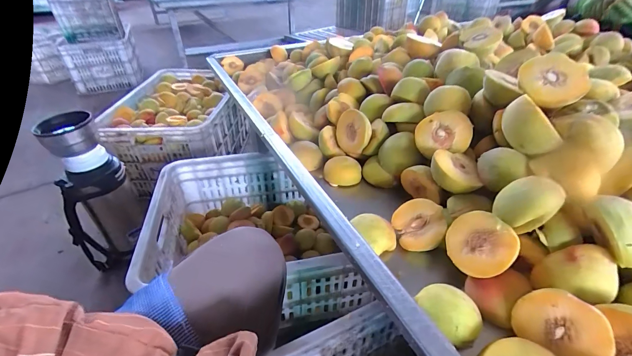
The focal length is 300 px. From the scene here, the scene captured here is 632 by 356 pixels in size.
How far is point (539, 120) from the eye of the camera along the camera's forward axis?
31.0 cm

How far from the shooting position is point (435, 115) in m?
0.403

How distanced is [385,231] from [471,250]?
88 mm

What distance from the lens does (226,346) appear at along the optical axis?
0.809 feet

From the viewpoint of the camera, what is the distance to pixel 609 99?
0.364 meters

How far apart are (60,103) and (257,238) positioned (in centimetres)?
181.4

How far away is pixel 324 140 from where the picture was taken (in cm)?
48.1

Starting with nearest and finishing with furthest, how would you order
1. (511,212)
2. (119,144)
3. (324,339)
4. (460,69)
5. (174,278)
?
(511,212), (174,278), (324,339), (460,69), (119,144)

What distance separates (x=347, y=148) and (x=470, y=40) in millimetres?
289

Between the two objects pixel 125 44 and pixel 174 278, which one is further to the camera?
pixel 125 44

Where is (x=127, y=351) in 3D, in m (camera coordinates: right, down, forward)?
(-0.144, 0.132, 0.230)

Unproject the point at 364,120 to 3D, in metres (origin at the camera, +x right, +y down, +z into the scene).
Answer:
(0.071, -0.084, 0.439)

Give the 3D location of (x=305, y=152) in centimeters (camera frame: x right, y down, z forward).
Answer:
(-1.6, -4.1, 48.4)

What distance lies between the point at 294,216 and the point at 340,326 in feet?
1.273

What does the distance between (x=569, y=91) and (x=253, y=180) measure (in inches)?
24.05

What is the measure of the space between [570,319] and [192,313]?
329mm

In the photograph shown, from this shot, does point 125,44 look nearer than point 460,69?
No

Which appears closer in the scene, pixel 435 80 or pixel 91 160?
pixel 435 80

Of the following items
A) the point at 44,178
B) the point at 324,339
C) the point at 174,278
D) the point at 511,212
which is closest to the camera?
the point at 511,212

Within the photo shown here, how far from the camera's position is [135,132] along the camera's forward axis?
2.702 feet

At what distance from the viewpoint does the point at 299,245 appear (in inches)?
28.43

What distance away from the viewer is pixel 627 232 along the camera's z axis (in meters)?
0.237

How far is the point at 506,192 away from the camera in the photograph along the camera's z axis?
0.301 meters
